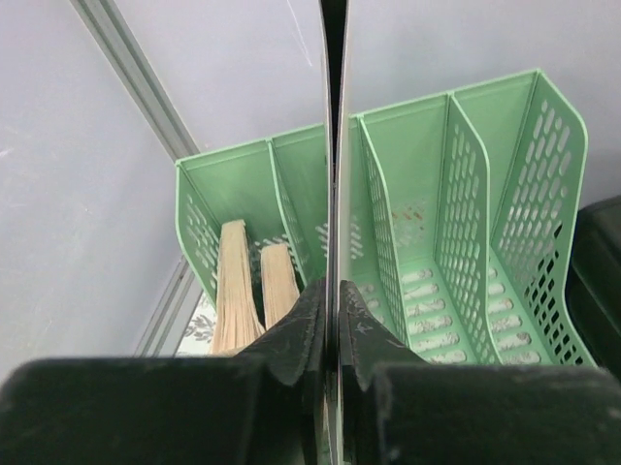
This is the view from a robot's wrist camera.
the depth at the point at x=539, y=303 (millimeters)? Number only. 450
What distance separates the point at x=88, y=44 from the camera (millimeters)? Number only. 495
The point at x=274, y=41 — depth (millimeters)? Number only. 472
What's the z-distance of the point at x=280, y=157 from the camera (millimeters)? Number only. 374
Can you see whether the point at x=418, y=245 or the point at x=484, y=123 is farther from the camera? point at x=418, y=245
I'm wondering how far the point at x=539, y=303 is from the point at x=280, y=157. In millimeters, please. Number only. 329
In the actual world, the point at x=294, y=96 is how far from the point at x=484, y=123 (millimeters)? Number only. 245
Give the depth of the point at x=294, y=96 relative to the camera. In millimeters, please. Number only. 531
